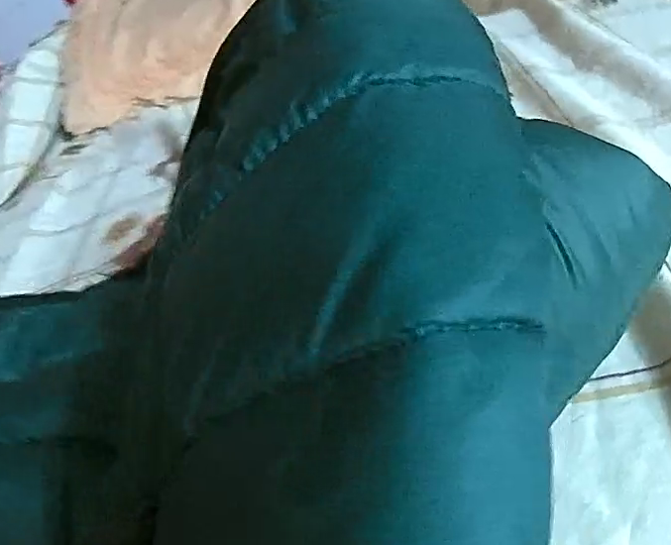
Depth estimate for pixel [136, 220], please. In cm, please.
49.8 cm

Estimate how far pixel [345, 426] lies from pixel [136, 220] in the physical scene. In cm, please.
45.3 cm

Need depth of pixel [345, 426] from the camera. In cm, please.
8.4 cm

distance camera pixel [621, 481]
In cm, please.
18.3 cm

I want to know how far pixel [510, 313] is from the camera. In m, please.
0.093 m

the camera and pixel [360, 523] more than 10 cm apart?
Nope

